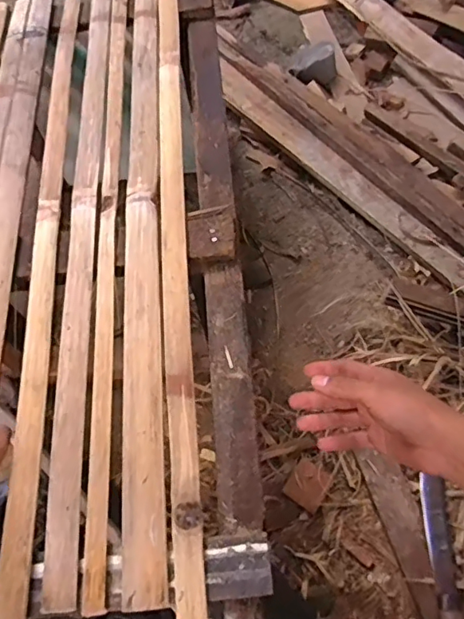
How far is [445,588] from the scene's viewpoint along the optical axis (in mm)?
723

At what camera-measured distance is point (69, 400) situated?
527 mm

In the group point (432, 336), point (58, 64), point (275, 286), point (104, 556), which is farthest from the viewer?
point (275, 286)

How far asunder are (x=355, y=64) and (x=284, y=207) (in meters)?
0.416

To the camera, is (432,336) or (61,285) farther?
(432,336)

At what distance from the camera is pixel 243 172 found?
108.5 cm

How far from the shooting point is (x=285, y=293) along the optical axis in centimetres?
96.4

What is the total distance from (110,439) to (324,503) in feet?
1.467

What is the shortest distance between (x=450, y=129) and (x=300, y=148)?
0.308 m

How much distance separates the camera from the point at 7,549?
0.470 metres

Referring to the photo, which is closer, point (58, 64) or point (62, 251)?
point (62, 251)

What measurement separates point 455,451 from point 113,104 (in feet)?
1.901

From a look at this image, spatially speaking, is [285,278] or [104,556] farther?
[285,278]

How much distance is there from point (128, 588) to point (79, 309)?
0.274m

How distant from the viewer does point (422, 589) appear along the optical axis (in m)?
0.739

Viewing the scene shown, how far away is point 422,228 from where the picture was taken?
947 mm

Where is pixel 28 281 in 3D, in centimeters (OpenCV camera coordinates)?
(-23.0, -3.1, 59.6)

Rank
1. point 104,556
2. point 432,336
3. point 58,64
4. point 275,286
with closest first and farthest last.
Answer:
point 104,556 < point 58,64 < point 432,336 < point 275,286

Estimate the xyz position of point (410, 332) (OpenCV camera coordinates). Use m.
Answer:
(0.297, 0.038, 0.874)

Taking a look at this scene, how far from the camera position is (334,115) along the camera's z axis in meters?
1.032

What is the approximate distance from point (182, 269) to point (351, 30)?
3.078 feet

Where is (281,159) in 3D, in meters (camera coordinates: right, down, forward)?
(0.101, -0.307, 1.072)

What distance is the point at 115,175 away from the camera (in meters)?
0.636
